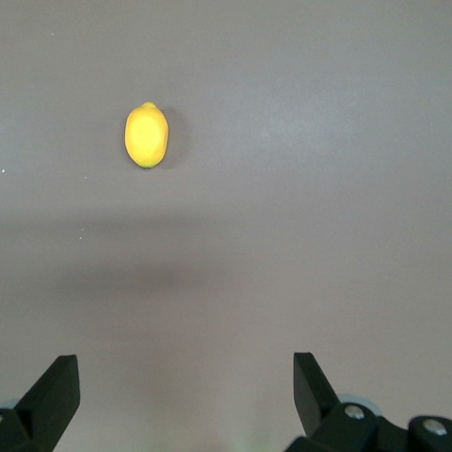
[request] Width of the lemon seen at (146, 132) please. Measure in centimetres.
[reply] 5.7 centimetres
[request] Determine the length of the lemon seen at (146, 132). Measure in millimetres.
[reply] 89 millimetres
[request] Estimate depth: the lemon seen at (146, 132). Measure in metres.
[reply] 0.496 metres
